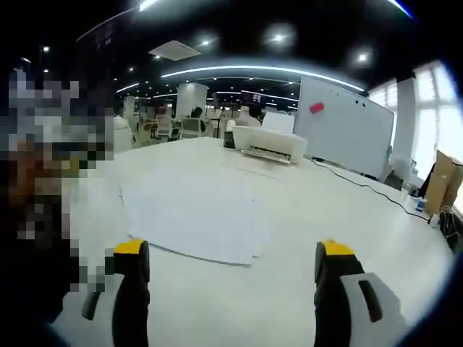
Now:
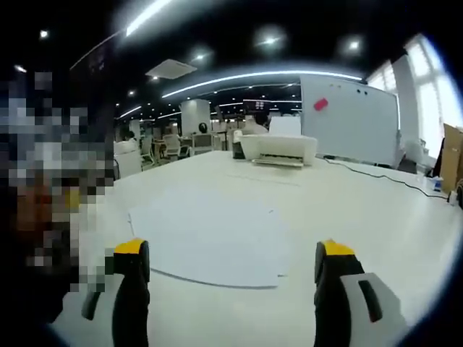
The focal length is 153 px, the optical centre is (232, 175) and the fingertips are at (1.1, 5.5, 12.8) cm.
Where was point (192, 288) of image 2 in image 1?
[175, 259]
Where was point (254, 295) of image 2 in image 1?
[230, 271]
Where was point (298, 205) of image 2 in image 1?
[280, 199]
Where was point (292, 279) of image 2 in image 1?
[267, 262]
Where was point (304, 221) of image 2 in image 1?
[284, 214]
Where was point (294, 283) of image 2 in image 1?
[268, 265]
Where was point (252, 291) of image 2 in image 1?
[228, 268]
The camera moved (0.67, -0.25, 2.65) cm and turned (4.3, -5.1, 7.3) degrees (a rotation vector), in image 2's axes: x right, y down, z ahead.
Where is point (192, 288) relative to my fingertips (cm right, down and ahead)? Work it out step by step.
Match in image 1: (175, 259)
Lens distortion: too large to triangulate
Depth by eye ≈ 14.8 cm
Right of the camera ≈ -5.0 cm
Down from the camera ≈ 14.1 cm
From the fingertips = (right, down, depth) − fingertips = (-5.0, 14.1, 14.8) − (1.1, 5.5, 12.8) = (-6.1, 8.6, 2.0) cm
Would closing now pinch that exact spot? no
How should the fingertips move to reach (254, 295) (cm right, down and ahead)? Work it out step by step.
Match in image 1: (230, 271)
Lens distortion: too large to triangulate
Depth by eye ≈ 13.8 cm
Right of the camera ≈ 2.6 cm
Down from the camera ≈ 14.2 cm
From the fingertips = (right, down, depth) − fingertips = (2.6, 14.2, 13.8) − (1.1, 5.5, 12.8) = (1.5, 8.7, 1.0) cm
Would closing now pinch that exact spot? no
